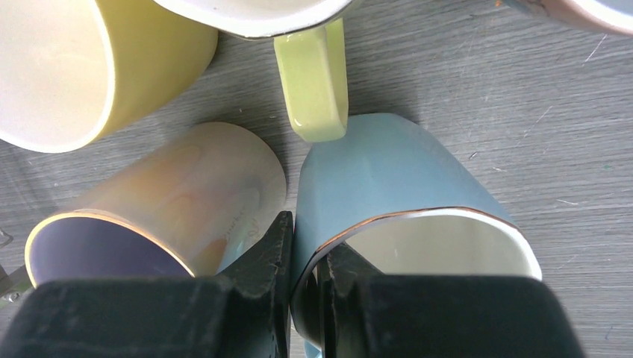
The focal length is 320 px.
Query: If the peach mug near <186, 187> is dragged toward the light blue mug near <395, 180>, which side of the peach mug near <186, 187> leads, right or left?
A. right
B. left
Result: A
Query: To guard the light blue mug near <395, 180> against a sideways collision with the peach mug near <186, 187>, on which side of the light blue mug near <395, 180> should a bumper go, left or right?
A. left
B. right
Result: A
